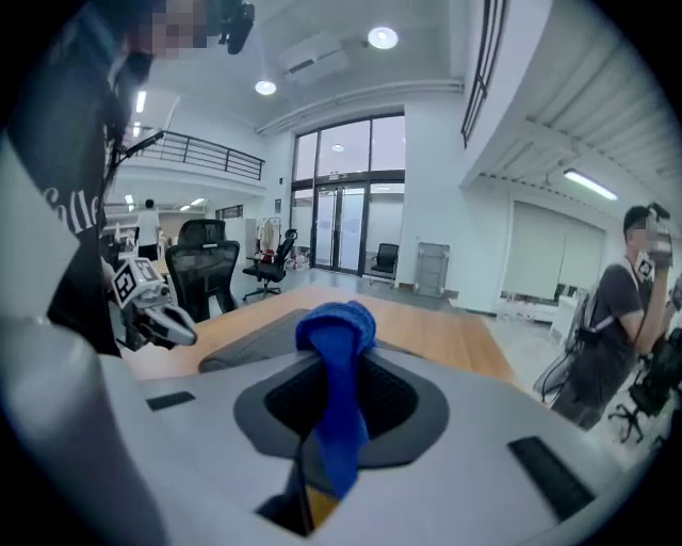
Is pixel <478, 211> nearer to the camera than pixel <217, 161>, or the other way round?
Answer: pixel <478, 211>
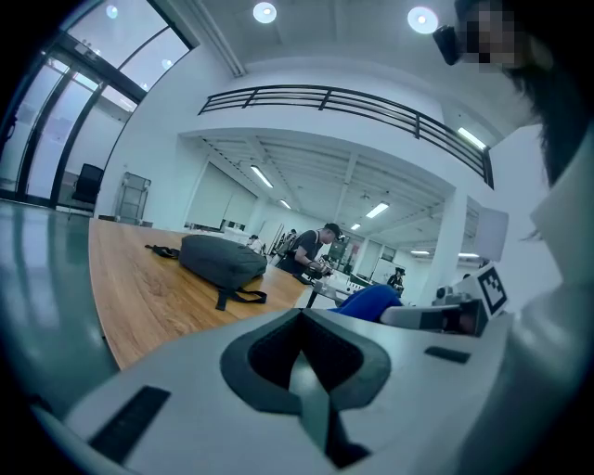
Is pixel <322, 190> nearer to the camera than pixel <218, 260>, or the other way round?
Answer: pixel <218, 260>
